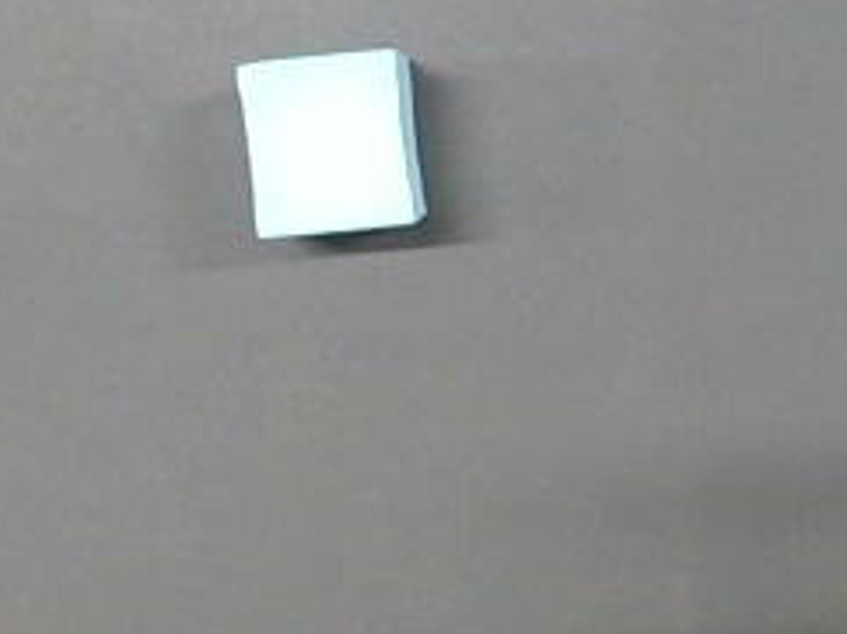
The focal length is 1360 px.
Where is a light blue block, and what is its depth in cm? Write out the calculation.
Pixel: (327, 117)
Opposite edges: (322, 57), (341, 232)
Apparent size = √((341 - 322)² + (232 - 57)²) = 176 px
Physical size ≈ 6.2 cm
Distance from the camera = focal length · physical size / apparent size = 1360 · 6.2 / 176 = 47.9 cm
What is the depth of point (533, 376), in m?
0.56
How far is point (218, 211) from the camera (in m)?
0.55
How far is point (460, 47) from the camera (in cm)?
52.6
